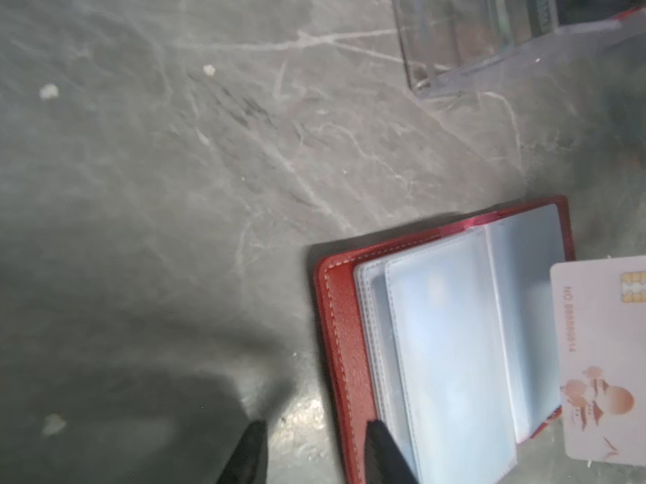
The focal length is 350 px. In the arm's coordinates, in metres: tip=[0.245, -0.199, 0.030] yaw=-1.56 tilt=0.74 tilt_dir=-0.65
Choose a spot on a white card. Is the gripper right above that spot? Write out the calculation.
White card: pixel (638, 359)
Where the gripper would land: (287, 417)
Offset right in the picture: about 0.132 m
Offset up in the picture: about 0.011 m
Picture right, in the arm's axes = (cos(yaw), sin(yaw)) = (cos(-1.56), sin(-1.56)) = (0.011, -1.000)
Picture up, in the arm's axes = (-sin(yaw), cos(yaw)) = (1.000, 0.011)
Move = offset right * picture right + offset up * picture up = 0.132 * (0.011, -1.000) + 0.011 * (1.000, 0.011) = (0.012, -0.132) m
Goal = tip + move = (0.245, -0.199) + (0.012, -0.132) = (0.257, -0.331) m
Length of the move = sqrt(0.012^2 + (-0.132)^2) = 0.133 m
Lined up (within 0.02 m)? 0.133 >= 0.02, so no
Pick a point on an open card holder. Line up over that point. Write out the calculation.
Open card holder: pixel (340, 349)
Where the gripper would land: (287, 417)
Offset right in the picture: about 0.016 m
Offset up in the picture: about 0.020 m
Picture right, in the arm's axes = (cos(yaw), sin(yaw)) = (cos(-1.56), sin(-1.56)) = (0.011, -1.000)
Picture up, in the arm's axes = (-sin(yaw), cos(yaw)) = (1.000, 0.011)
Move = offset right * picture right + offset up * picture up = 0.016 * (0.011, -1.000) + 0.020 * (1.000, 0.011) = (0.020, -0.016) m
Goal = tip + move = (0.245, -0.199) + (0.020, -0.016) = (0.265, -0.215) m
Length of the move = sqrt(0.020^2 + (-0.016)^2) = 0.026 m
Lined up before moving (within 0.02 m)? 0.026 >= 0.02, so no
